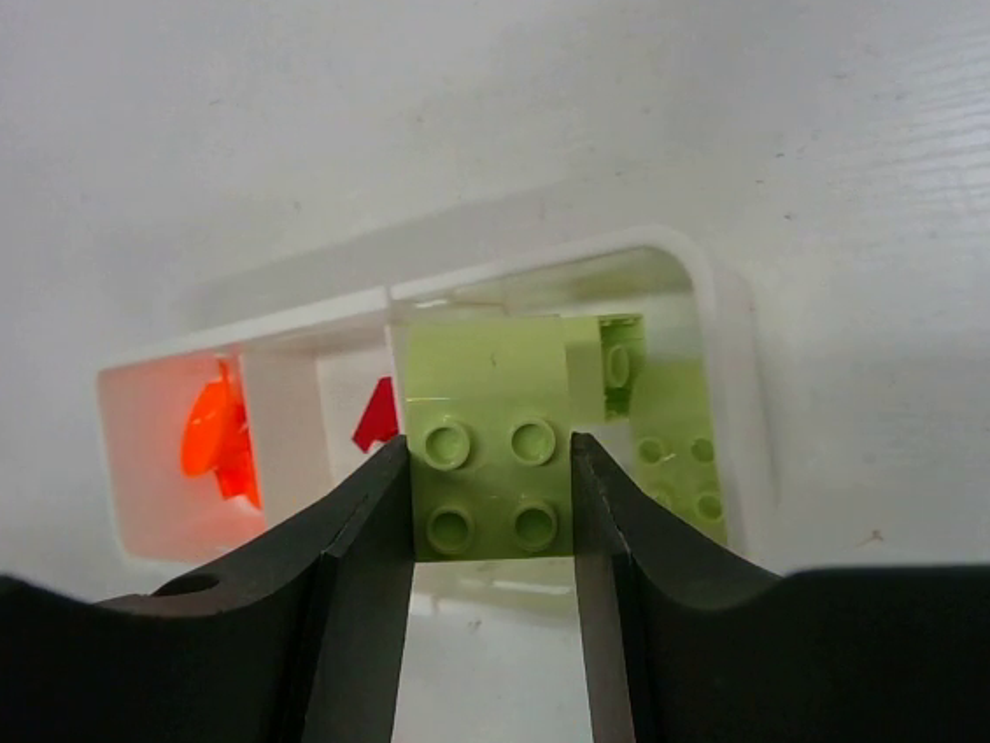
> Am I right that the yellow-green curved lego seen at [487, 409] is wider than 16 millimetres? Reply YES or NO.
YES
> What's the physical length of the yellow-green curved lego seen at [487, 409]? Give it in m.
0.047 metres or so.
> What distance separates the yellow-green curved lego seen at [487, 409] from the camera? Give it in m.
0.137 metres from the camera.
